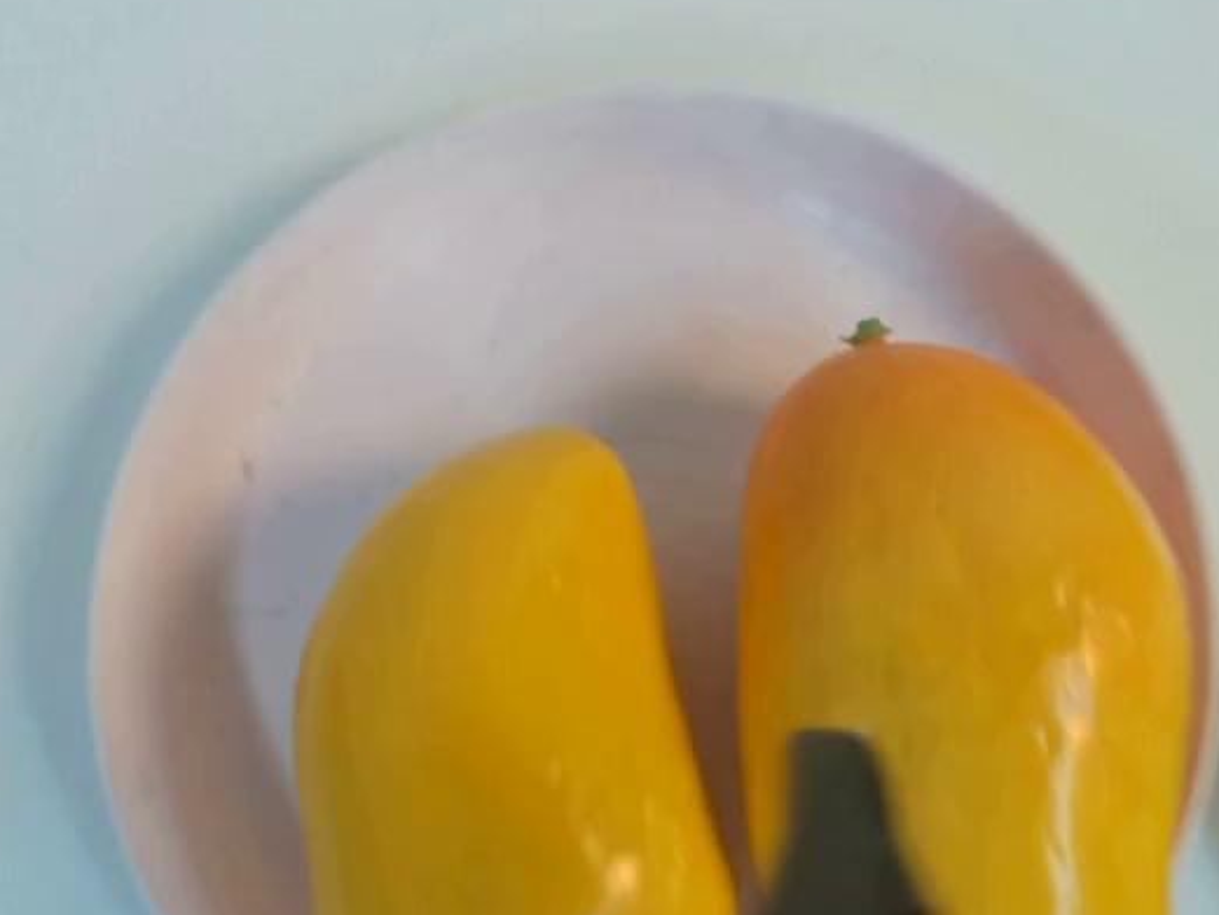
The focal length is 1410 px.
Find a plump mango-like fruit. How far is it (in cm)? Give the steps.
Pixel: (525, 911)
Edge pixels: (304, 815), (687, 739)
Size in pixels = √((687 − 304)² + (815 − 739)²) = 390 px
True size ≈ 5.8 cm
Depth = focal length × true size ÷ size in pixels = 1410 × 5.8 ÷ 390 = 21.0 cm
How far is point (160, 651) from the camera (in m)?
0.25
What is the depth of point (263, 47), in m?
0.27
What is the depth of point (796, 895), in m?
0.08
